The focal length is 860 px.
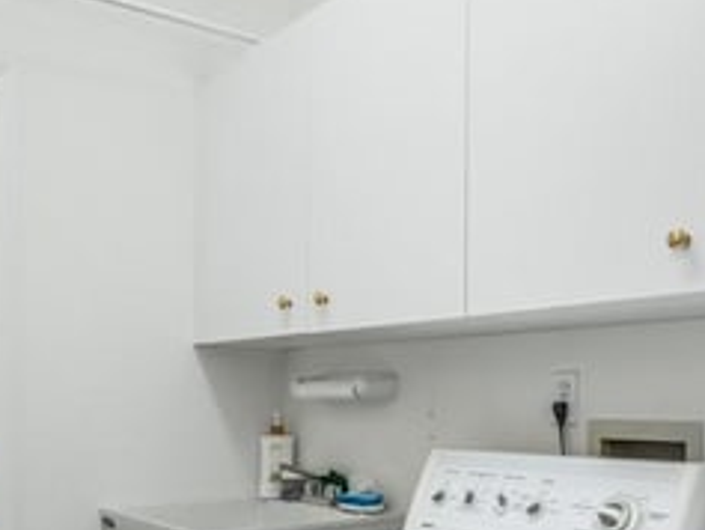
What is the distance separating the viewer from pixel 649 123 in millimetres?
1372

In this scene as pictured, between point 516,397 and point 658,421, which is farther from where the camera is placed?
point 516,397

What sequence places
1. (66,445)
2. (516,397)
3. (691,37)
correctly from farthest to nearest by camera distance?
1. (66,445)
2. (516,397)
3. (691,37)

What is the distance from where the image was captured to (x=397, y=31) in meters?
1.94

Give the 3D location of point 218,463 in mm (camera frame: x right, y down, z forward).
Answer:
(-415, 626, 2649)

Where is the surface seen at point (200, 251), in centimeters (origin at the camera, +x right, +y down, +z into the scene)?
(-45, -2, 267)

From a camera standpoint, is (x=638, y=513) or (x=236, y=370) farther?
(x=236, y=370)

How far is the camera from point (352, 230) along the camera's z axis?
199cm

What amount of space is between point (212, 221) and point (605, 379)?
4.26 ft

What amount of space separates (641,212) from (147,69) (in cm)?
177

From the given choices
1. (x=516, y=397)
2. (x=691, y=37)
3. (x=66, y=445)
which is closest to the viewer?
(x=691, y=37)

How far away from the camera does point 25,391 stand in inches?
93.3

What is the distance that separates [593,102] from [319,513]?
4.39 ft

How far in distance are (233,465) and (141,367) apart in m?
0.43

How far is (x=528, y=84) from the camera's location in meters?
1.59

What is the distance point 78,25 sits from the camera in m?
2.61

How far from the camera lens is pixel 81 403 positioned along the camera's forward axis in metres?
2.45

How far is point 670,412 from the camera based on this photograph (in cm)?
166

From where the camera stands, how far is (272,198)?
2328 mm

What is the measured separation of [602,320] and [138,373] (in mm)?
1421

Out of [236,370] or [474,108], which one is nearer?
[474,108]

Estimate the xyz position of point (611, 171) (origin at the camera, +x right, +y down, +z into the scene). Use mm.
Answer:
(419, -142, 1418)

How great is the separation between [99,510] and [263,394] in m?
0.63
